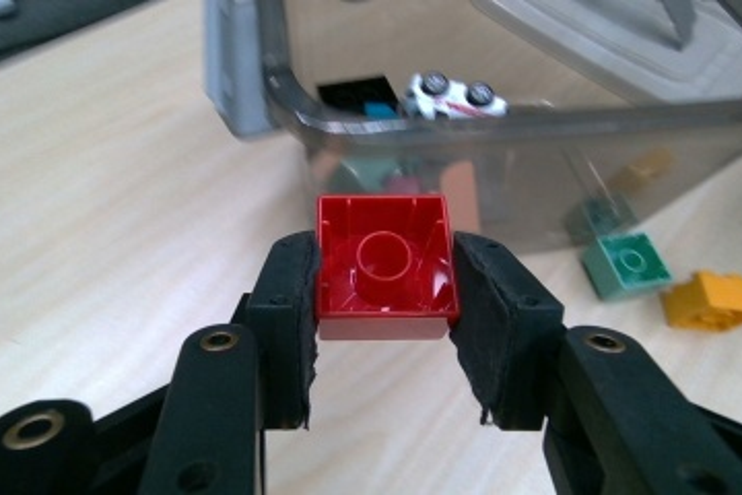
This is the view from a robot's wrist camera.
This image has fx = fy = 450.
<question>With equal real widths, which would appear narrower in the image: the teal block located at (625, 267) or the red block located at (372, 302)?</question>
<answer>The teal block.</answer>
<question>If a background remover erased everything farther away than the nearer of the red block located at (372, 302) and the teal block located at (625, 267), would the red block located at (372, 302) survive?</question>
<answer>Yes.</answer>
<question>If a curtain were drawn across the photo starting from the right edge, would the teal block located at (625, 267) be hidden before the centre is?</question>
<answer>Yes.</answer>
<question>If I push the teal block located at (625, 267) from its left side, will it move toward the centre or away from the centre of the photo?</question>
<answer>Away from the centre.</answer>
